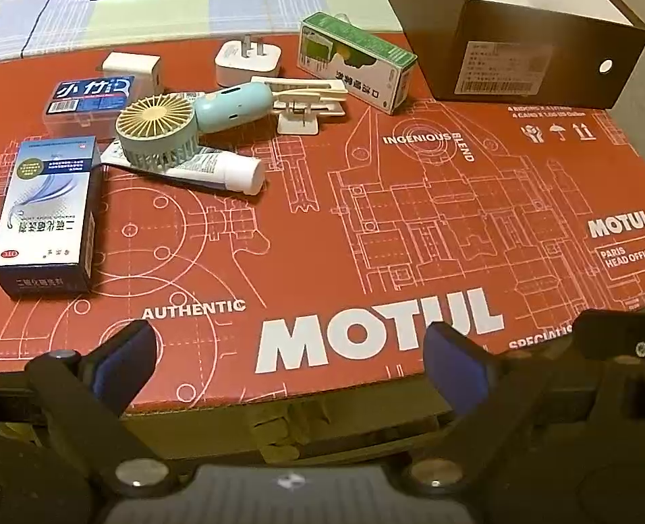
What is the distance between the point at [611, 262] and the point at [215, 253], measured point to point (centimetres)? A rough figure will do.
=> about 33 cm
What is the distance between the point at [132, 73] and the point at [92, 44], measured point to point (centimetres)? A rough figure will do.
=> about 13 cm
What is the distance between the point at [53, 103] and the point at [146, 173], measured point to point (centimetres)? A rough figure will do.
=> about 11 cm
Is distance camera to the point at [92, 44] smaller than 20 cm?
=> no
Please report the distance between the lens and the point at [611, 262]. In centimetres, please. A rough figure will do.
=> about 39 cm
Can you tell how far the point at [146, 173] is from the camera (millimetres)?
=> about 383 mm
